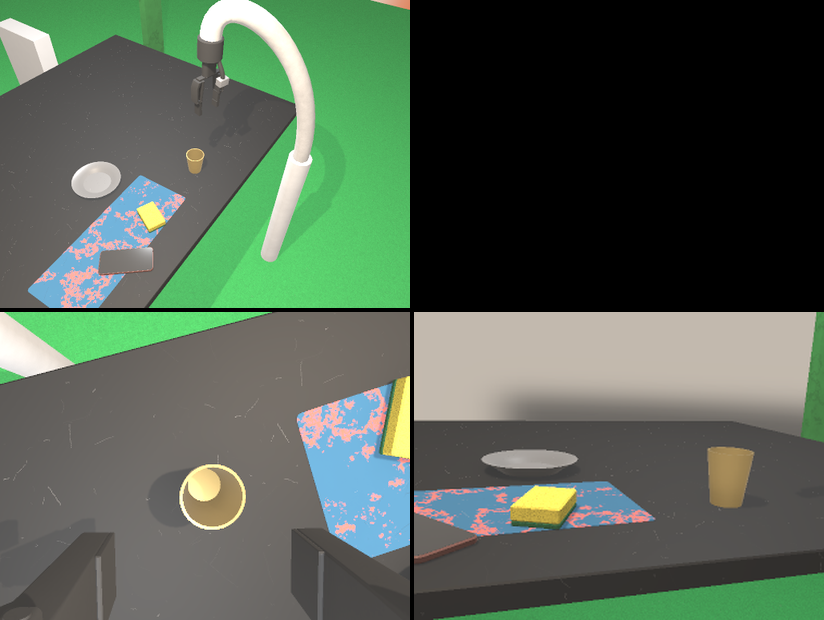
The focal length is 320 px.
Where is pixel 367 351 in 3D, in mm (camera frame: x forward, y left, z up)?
(403, -195, 139)

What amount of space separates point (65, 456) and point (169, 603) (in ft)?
0.730

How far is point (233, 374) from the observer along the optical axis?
387 millimetres

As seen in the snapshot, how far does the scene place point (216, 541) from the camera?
406mm

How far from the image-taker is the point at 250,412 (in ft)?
1.294

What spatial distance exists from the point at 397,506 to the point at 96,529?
37.6 centimetres

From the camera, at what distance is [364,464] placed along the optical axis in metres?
0.417

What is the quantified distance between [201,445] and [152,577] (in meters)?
0.176

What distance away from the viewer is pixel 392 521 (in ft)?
1.409

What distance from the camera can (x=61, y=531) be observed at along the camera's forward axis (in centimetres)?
38.2

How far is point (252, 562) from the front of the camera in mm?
415

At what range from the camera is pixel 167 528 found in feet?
1.303

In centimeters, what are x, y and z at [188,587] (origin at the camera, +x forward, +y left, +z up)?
(40.8, 2.2, -15.2)

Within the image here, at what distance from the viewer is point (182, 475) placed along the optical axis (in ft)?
1.288

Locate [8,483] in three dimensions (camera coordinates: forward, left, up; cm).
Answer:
(36.9, 23.5, -2.1)

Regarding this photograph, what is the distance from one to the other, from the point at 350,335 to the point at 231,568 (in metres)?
0.319
